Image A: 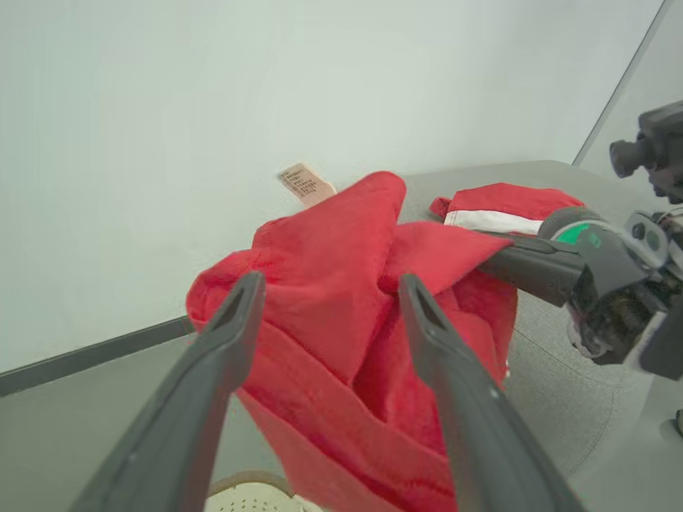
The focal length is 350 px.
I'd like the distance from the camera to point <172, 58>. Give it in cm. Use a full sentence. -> The distance from the camera to point <172, 58> comes out to 42.6 centimeters.
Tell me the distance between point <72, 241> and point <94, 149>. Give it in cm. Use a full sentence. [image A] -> The distance separating point <72, 241> and point <94, 149> is roughly 14.4 centimeters.
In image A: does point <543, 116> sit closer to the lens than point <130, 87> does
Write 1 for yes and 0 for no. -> 0
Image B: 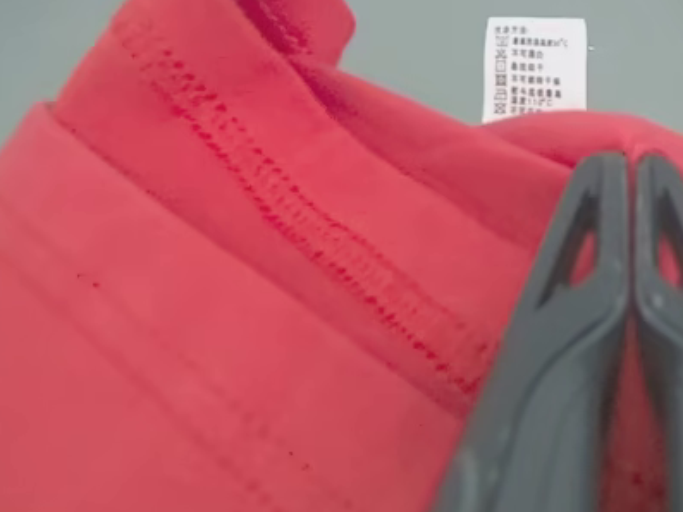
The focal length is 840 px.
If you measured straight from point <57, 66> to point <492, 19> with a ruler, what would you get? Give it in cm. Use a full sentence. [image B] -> Point <57, 66> and point <492, 19> are 26.1 centimeters apart.
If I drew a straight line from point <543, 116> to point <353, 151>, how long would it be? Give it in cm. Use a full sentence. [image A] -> As the crow flies, point <543, 116> to point <353, 151> is 80.0 centimeters.
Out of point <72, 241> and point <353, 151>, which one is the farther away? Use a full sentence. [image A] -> Between point <72, 241> and point <353, 151>, the object deeper in the scene is point <353, 151>.
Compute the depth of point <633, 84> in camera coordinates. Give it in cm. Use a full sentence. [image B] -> Relative to the camera, point <633, 84> sits at a depth of 52.1 centimeters.
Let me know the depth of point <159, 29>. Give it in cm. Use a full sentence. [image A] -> The camera is separated from point <159, 29> by 40.0 centimeters.
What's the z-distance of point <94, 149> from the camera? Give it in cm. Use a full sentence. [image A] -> From where the picture was taken, point <94, 149> is about 42.7 centimeters away.
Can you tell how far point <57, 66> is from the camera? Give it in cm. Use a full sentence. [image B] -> From where the picture was taken, point <57, 66> is about 55.6 centimeters away.
